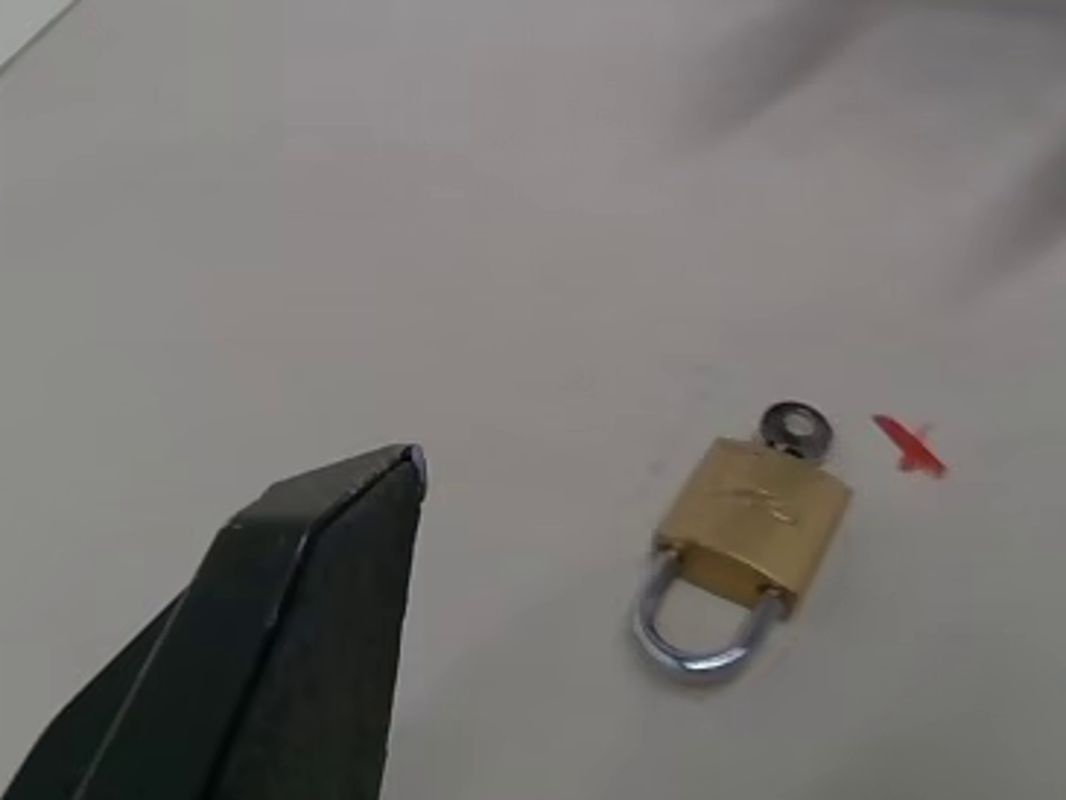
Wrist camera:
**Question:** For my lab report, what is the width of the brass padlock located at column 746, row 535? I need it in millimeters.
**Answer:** 23mm

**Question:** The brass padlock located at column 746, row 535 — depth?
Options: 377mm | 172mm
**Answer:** 172mm

